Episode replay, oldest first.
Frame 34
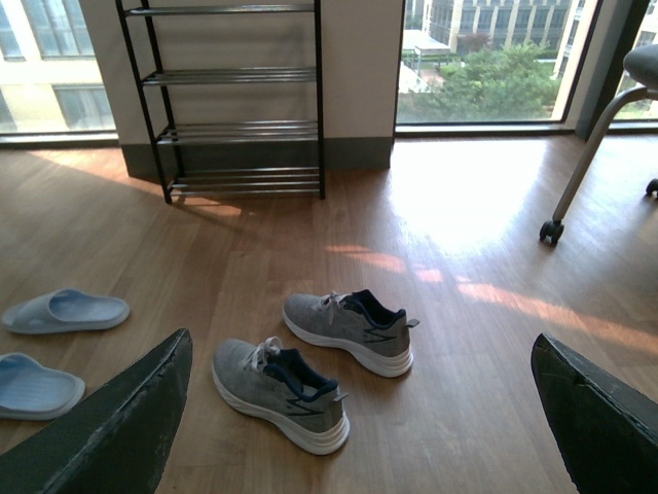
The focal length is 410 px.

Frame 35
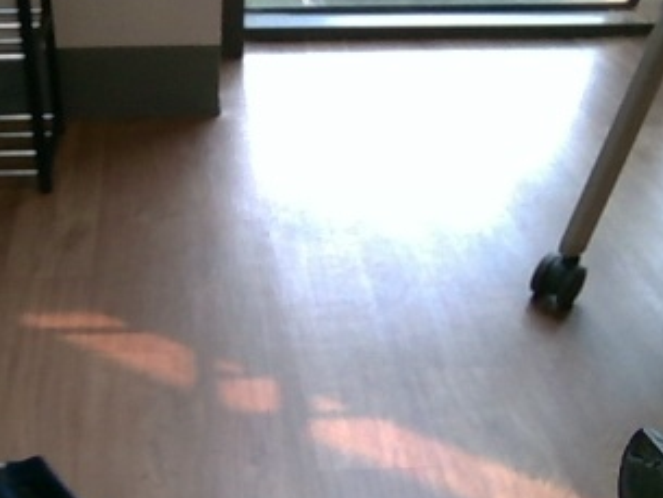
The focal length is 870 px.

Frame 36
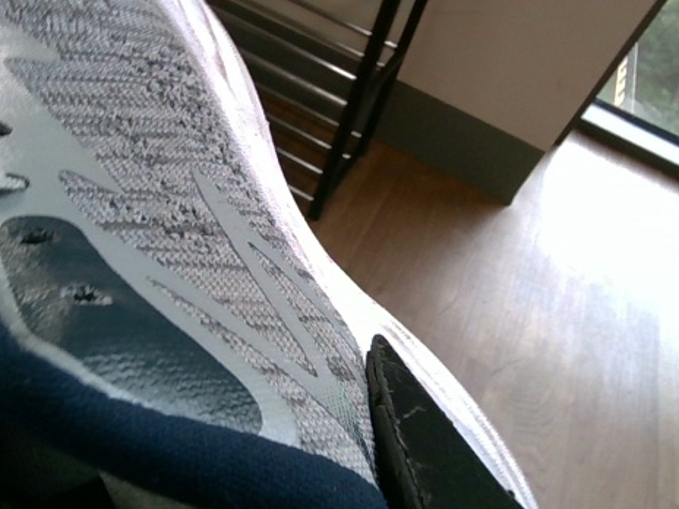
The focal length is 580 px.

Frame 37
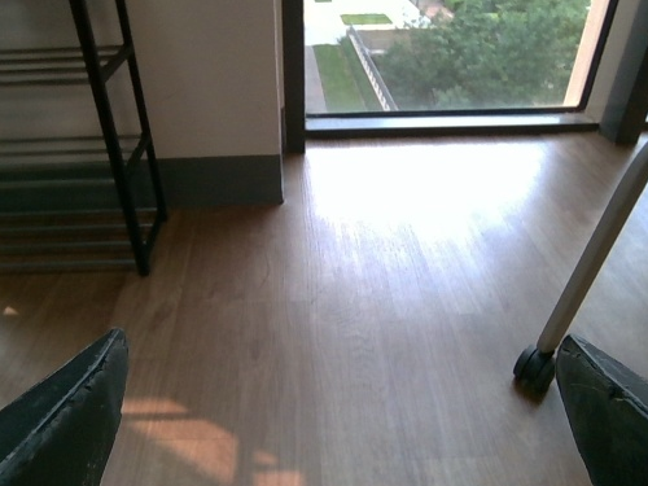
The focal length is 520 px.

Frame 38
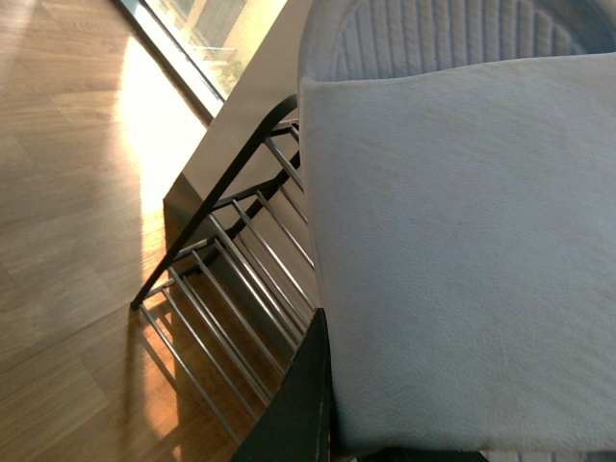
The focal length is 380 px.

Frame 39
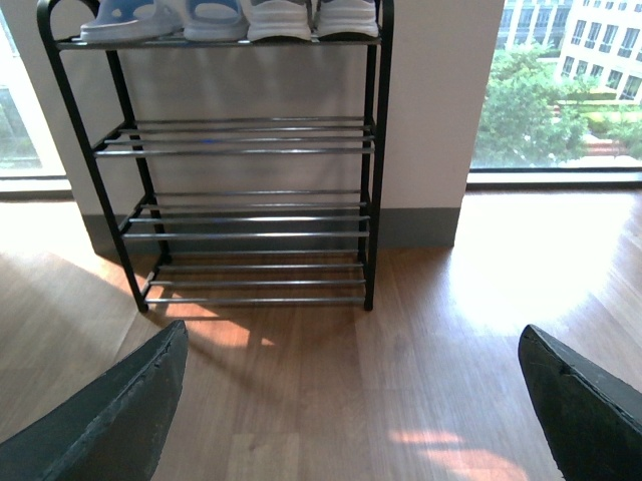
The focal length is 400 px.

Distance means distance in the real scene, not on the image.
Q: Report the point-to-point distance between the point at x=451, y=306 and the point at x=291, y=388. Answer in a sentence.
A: A string stretched from the point at x=451, y=306 to the point at x=291, y=388 would measure 15.2 inches.
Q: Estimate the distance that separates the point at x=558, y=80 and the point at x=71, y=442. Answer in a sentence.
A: The distance of the point at x=558, y=80 from the point at x=71, y=442 is about 57.6 inches.
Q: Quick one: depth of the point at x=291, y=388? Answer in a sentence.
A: In camera coordinates, the point at x=291, y=388 has a depth of 27.0 inches.
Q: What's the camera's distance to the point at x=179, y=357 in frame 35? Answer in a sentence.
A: Along the camera's viewing axis, the point at x=179, y=357 in frame 35 is 34.1 inches out.
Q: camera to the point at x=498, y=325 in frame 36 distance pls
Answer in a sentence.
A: The point at x=498, y=325 in frame 36 lies at roughly 31.8 inches from the camera.
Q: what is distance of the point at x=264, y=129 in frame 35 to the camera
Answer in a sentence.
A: The estimated depth of the point at x=264, y=129 in frame 35 from the camera is 53.5 inches.
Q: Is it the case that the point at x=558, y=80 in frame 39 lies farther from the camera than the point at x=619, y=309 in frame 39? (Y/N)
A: Y
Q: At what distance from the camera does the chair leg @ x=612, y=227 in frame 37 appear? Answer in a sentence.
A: The distance from the camera to the chair leg @ x=612, y=227 in frame 37 is 24.2 inches.
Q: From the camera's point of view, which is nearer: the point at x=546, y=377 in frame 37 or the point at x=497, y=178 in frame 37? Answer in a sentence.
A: Out of the point at x=546, y=377 in frame 37 and the point at x=497, y=178 in frame 37, closest to the camera is the point at x=546, y=377 in frame 37.
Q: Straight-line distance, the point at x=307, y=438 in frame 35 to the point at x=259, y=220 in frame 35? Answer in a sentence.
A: The distance from the point at x=307, y=438 in frame 35 to the point at x=259, y=220 in frame 35 is 15.4 inches.
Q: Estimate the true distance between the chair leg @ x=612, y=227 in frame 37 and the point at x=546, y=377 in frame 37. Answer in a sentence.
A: A straight line from the chair leg @ x=612, y=227 in frame 37 to the point at x=546, y=377 in frame 37 would be 8.8 inches long.
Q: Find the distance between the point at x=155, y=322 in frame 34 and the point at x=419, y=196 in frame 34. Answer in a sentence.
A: Between the point at x=155, y=322 in frame 34 and the point at x=419, y=196 in frame 34, the distance is 34.3 inches.
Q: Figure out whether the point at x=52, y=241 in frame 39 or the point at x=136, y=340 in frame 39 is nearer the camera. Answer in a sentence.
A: Of the two, the point at x=136, y=340 in frame 39 and the point at x=52, y=241 in frame 39, the one nearest the camera is the point at x=136, y=340 in frame 39.
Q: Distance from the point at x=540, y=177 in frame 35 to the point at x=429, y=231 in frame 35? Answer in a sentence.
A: The point at x=429, y=231 in frame 35 and the point at x=540, y=177 in frame 35 sit about 9.9 inches from each other.
